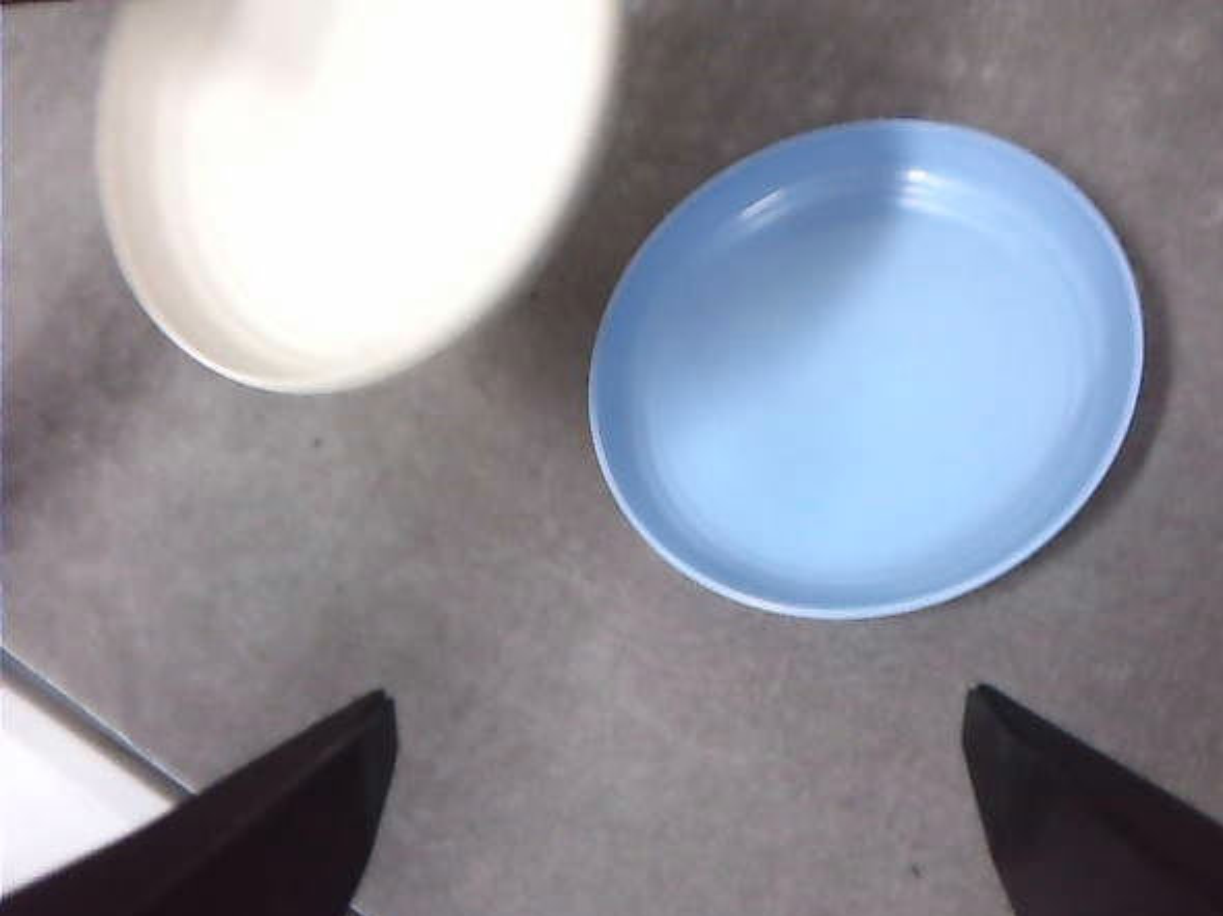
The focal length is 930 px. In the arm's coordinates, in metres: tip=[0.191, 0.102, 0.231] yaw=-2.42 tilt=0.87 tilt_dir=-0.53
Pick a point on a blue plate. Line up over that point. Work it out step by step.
Blue plate: at (867, 371)
Going straight down, the gripper lands at: (901, 852)
Gap right in the picture ≈ 0.005 m (measured parallel to the ground, though from here the point appears left of the landing spot)
Gap up in the picture ≈ 0.172 m
Picture right, in the arm's axes = (cos(yaw), sin(yaw)) = (cos(-2.42), sin(-2.42)) = (-0.751, -0.661)
Picture up, in the arm's axes = (-sin(yaw), cos(yaw)) = (0.661, -0.751)
Move = gap right × picture right + gap up × picture up = 0.005 × (-0.751, -0.661) + 0.172 × (0.661, -0.751) = (0.110, -0.132) m
New position = tip + move = (0.191, 0.102) + (0.110, -0.132) = (0.301, -0.030) m
Distance to move = √(0.110² + (-0.132)²) = 0.172 m
Lined up to begin with (within 0.02 m)? 0.172 ≥ 0.02, so no
